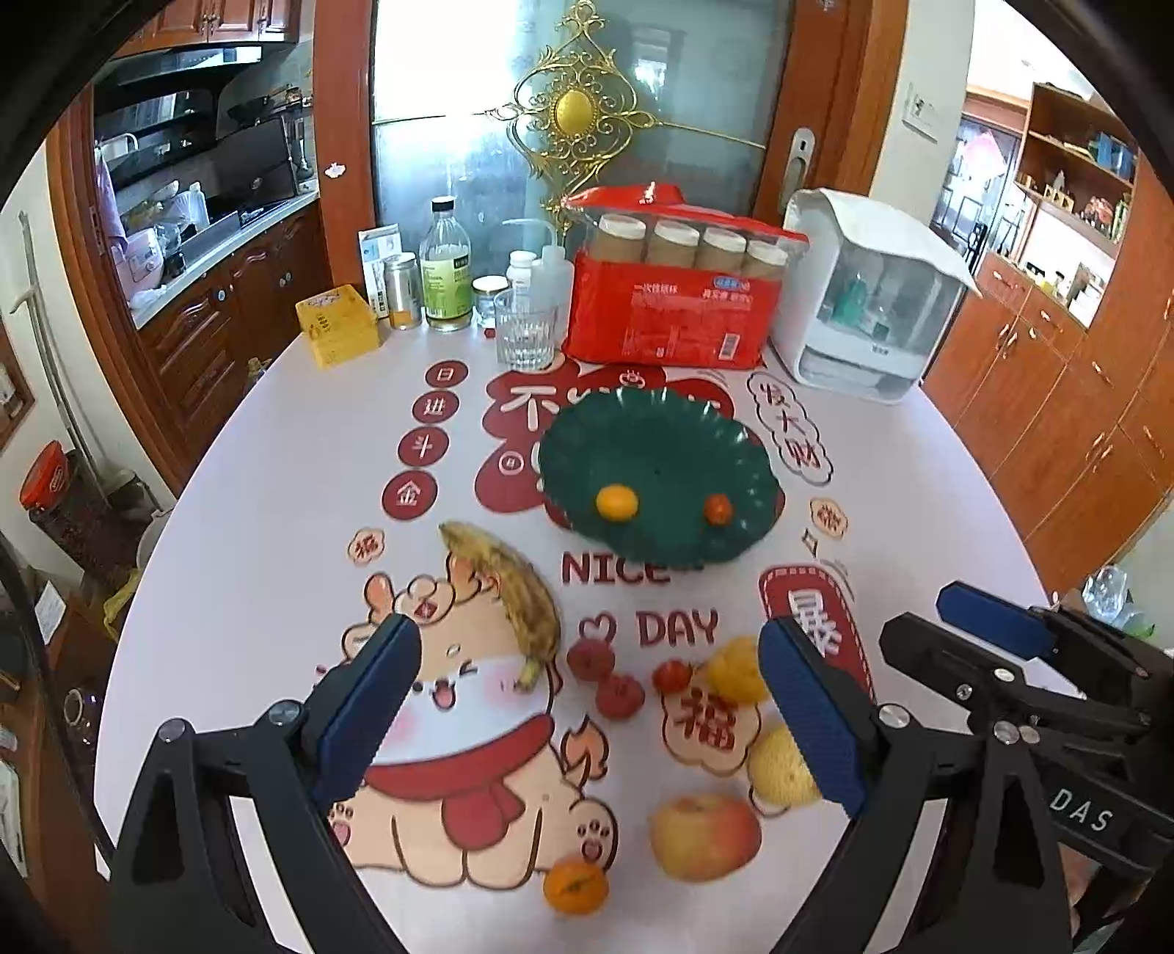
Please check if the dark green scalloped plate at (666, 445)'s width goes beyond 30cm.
No

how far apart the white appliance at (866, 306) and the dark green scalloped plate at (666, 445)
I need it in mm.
Around 382mm, point to point.

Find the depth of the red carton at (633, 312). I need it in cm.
The red carton at (633, 312) sits about 52.0cm away.

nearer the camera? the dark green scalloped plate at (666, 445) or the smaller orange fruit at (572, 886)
The smaller orange fruit is in front.

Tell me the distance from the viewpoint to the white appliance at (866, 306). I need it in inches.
About 20.1in.

